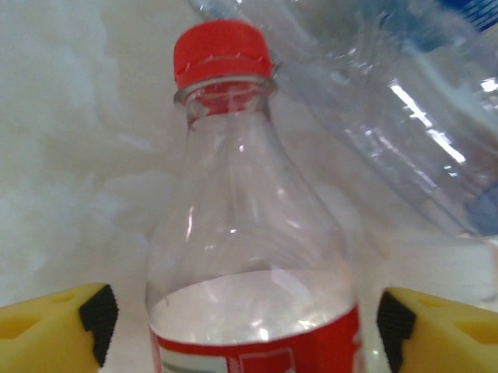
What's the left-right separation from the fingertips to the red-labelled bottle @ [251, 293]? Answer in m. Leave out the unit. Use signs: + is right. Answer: +0.001
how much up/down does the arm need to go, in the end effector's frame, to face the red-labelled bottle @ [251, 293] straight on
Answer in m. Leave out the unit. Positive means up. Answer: +0.022
